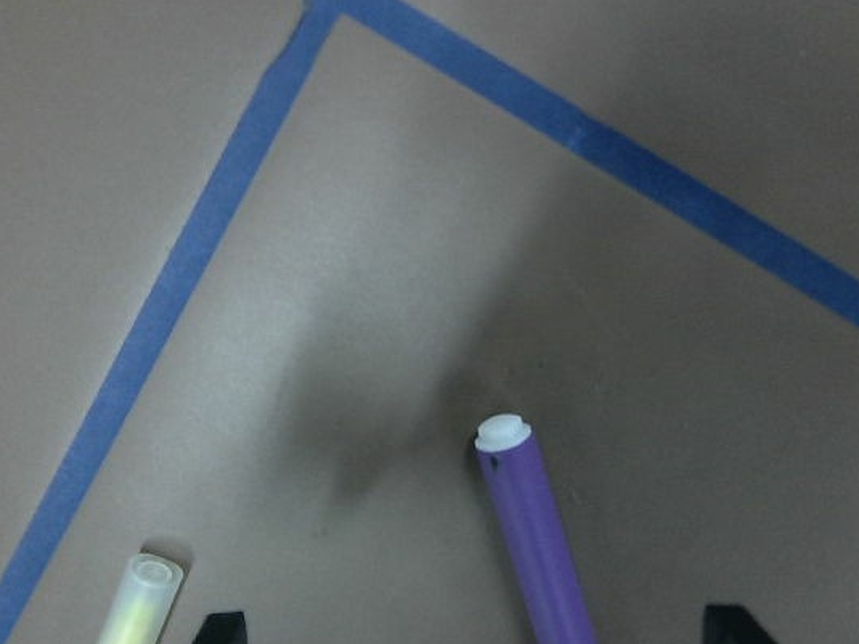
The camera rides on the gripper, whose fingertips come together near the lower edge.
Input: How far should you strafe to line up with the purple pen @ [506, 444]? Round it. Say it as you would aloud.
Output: Right: one centimetre.
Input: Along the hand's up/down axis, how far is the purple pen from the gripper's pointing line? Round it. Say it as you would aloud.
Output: Up: three centimetres.
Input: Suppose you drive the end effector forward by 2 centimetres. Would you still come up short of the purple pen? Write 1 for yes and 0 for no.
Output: 1
